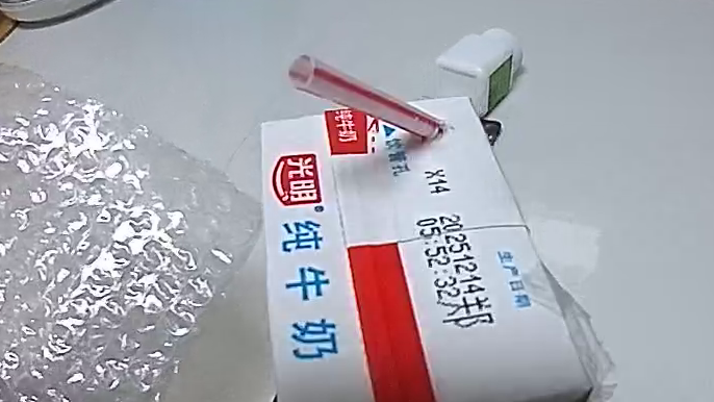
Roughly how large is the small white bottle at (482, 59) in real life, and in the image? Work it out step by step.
True size ≈ 4.9 cm
Edges: (463, 37), (510, 91)
Size in pixels = √((510 - 463)² + (91 - 37)²) = 72 px
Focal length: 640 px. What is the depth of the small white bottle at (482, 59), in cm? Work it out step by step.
Distance = focal length × true size / size in pixels = 640 × 4.9 / 72 = 43.6 cm
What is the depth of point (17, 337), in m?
0.177
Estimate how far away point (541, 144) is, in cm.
41.0
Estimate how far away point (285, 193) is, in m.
0.097
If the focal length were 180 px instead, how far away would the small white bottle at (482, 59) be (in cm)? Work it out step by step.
Distance = focal length × true size / size in pixels = 180 × 4.9 / 72 = 12.3 cm
